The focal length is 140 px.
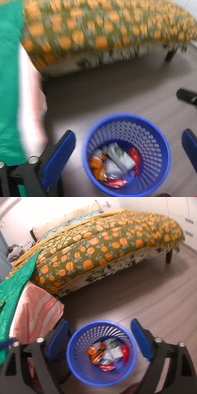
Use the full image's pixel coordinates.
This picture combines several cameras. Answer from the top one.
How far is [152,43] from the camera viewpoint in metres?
0.586

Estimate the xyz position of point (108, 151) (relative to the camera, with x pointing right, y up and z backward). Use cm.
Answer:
(3.3, -21.2, -51.8)

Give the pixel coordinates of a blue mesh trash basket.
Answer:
(151, 135)

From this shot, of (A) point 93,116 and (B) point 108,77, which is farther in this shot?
(B) point 108,77

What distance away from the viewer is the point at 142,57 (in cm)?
104.6

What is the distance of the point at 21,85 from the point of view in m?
0.167

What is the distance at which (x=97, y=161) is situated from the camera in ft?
1.520

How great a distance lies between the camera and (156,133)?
0.391 metres

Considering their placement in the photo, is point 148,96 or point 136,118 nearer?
point 136,118

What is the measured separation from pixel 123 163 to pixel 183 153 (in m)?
0.385

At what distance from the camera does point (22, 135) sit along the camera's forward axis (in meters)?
0.125

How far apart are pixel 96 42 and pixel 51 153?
43.5 centimetres

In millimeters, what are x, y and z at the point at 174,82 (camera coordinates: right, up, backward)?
(583, 128, -923)

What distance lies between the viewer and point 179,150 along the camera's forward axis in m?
0.602

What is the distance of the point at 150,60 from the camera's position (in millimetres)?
1039

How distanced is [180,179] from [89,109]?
0.605 meters

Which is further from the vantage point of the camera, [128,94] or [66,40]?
[128,94]

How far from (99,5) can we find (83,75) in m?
0.457
